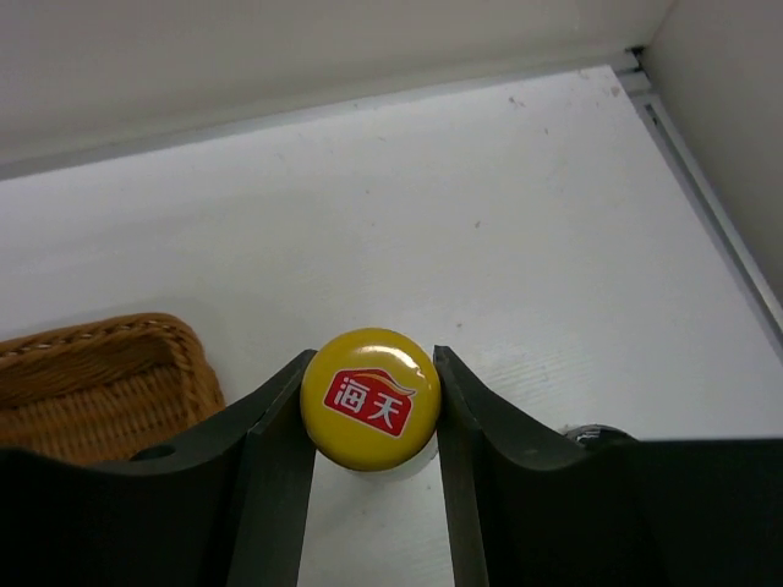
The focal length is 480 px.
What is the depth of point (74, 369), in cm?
30.8
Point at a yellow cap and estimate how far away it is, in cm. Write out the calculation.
Pixel: (371, 385)
Opposite edges: (370, 328), (370, 470)
Apparent span = 470 - 328 = 142 px
Actual span ~ 3.3 cm
Distance from the camera = focal length * actual span / apparent span = 480 * 3.3 / 142 = 11.2 cm
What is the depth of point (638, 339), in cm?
36.7
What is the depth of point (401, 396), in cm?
11.0
